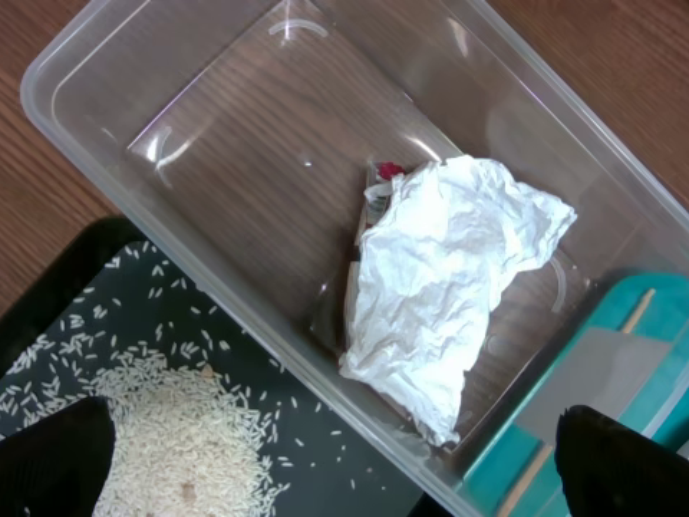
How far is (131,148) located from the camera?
28.5 cm

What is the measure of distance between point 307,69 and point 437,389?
21.7 centimetres

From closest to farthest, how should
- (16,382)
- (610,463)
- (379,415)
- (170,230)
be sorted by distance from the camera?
1. (610,463)
2. (170,230)
3. (379,415)
4. (16,382)

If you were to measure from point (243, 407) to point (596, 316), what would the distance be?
239 millimetres

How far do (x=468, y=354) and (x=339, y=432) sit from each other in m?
0.104

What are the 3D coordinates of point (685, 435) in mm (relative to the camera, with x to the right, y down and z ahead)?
(245, 128, 335)

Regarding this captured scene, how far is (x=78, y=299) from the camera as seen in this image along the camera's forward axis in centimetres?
27.6

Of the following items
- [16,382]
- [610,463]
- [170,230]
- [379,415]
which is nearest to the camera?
[610,463]

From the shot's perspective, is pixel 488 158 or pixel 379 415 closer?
pixel 379 415

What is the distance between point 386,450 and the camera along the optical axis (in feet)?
0.683

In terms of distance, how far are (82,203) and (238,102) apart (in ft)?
0.379

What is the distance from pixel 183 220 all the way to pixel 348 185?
0.354 ft

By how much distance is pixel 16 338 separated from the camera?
0.865 feet

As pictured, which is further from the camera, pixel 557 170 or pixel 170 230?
pixel 557 170

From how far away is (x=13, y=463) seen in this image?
0.066 metres

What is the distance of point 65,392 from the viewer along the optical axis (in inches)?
10.70

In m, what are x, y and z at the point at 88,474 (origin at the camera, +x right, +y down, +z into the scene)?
(-0.048, 0.040, 0.086)

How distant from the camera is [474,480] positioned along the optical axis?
0.305m

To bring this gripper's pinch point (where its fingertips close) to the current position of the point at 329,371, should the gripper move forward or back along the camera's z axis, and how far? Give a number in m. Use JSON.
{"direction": "forward", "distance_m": 0.138}

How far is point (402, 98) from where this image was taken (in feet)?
1.041

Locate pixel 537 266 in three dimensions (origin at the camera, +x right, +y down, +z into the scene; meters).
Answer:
(0.127, 0.005, 0.308)

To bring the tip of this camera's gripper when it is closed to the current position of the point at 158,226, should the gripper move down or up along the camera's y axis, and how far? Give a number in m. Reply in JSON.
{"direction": "up", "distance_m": 0.048}

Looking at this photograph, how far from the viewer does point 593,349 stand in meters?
0.285

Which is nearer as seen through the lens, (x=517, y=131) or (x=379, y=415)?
(x=379, y=415)

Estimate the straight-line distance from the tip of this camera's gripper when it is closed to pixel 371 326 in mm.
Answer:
144

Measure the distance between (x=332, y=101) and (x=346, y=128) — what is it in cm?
2.0

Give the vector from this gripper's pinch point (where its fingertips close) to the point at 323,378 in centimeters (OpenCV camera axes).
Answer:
(-0.7, 2.0, 11.4)
